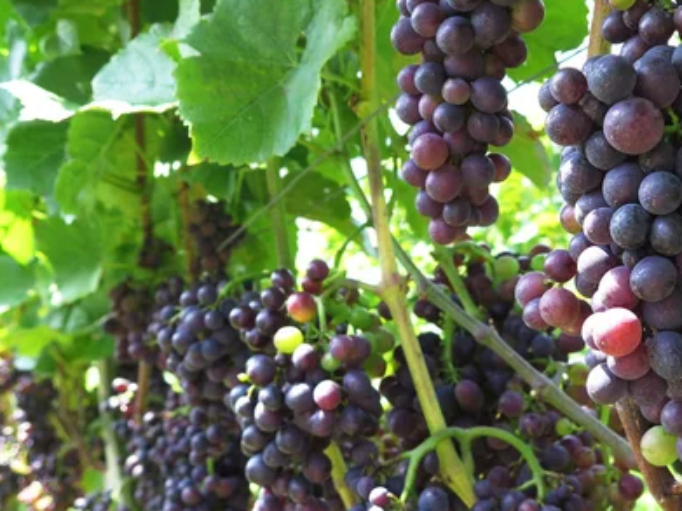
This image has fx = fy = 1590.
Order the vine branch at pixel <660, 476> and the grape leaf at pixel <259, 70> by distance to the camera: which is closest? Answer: vine branch
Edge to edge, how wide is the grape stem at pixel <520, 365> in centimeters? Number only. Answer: 0.8
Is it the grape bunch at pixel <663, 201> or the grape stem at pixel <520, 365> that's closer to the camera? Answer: grape bunch
